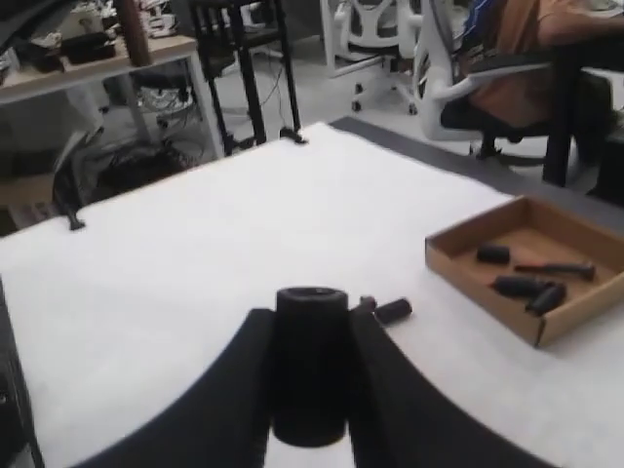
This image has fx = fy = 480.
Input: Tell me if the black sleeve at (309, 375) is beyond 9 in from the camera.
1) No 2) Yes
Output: 1
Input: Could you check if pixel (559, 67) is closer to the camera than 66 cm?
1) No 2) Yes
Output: 1
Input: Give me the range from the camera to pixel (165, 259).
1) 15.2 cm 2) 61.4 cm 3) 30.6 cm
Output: 2
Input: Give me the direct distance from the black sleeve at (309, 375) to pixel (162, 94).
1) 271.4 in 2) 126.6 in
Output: 2
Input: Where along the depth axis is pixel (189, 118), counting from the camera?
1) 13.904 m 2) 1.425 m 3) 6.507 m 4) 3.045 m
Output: 4
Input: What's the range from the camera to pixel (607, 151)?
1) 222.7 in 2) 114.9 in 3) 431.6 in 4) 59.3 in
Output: 4
